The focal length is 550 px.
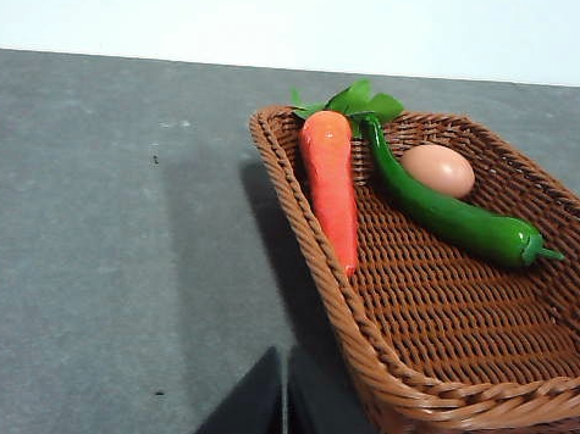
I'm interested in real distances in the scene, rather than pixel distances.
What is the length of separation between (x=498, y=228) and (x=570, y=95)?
561 mm

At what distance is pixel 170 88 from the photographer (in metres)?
0.617

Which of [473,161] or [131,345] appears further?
[473,161]

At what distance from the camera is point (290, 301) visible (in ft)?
1.083

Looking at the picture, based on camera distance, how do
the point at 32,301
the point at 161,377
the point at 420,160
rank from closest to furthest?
the point at 161,377 → the point at 32,301 → the point at 420,160

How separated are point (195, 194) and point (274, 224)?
69mm

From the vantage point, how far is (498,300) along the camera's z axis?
342 millimetres

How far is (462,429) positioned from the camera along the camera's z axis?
7.77 inches

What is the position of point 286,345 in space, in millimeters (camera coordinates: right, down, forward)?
(-2, 70, 298)

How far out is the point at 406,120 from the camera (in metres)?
0.457

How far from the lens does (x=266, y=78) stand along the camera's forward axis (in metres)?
0.694

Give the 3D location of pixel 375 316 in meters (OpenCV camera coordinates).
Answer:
(0.049, 0.057, 0.315)

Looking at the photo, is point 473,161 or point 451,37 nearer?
point 473,161

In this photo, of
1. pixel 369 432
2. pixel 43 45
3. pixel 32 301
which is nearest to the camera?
pixel 369 432

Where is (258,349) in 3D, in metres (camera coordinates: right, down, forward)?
(-0.017, 0.070, 0.293)

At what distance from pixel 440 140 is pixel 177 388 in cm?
30.7

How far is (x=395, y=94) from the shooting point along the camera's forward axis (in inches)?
27.89

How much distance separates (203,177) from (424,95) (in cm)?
38.3

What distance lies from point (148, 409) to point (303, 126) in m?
0.250

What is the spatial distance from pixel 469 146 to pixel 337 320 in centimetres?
27.6

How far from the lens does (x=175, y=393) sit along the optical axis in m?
0.262

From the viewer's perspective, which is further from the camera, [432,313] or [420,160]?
[420,160]

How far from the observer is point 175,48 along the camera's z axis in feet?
2.279
